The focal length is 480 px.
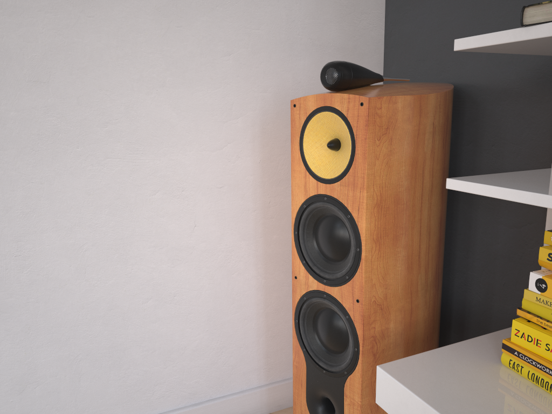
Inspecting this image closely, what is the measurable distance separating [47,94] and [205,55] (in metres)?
0.41

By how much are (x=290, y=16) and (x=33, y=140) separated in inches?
30.4

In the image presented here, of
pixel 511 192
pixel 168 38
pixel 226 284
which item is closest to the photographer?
pixel 511 192

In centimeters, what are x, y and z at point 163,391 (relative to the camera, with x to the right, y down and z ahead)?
(-33, 55, 142)

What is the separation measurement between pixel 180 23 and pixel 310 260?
703 mm

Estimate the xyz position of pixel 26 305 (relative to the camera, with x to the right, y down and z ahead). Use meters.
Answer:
(-0.64, 0.25, 1.22)

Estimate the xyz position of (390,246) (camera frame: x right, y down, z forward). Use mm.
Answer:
(252, 88, 1058)

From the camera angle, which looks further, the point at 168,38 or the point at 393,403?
the point at 168,38

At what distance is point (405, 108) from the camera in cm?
101

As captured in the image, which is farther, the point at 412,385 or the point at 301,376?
the point at 301,376

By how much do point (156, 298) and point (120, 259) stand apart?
16cm

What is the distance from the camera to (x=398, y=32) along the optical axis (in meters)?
1.46

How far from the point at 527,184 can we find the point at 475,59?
522 mm

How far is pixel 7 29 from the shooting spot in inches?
43.2

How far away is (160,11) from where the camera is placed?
48.4 inches

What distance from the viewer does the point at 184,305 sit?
4.59 feet

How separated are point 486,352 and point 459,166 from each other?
1.74ft

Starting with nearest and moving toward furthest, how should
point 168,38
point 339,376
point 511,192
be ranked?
1. point 511,192
2. point 339,376
3. point 168,38

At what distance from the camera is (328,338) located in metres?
1.17

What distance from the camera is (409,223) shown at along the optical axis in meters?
1.08

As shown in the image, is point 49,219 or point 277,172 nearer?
point 49,219

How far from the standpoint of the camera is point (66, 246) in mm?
1234

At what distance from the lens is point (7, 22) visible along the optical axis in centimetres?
110
